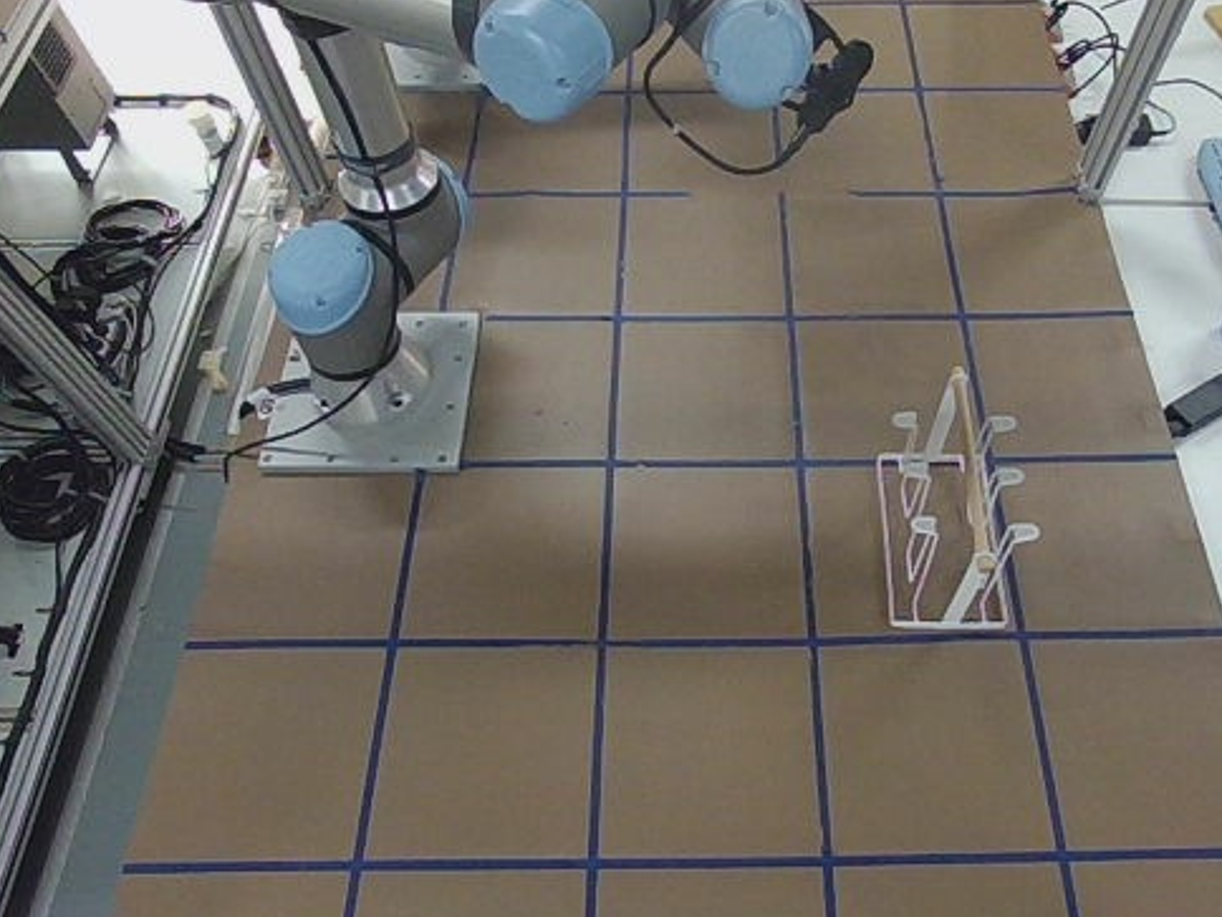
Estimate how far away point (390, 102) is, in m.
0.974
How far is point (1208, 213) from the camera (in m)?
1.483
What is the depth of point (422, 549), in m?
1.120
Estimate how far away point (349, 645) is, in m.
1.059
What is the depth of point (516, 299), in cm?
131.2
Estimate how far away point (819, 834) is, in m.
0.955
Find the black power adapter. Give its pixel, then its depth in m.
(1210, 397), 1.289 m
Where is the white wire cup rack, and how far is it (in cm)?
(948, 546), 111.3 cm
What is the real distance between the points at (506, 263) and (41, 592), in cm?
122.0
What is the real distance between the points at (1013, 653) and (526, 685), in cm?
54.9
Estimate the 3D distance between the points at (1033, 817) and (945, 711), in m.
0.136
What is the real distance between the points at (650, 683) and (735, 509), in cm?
24.4
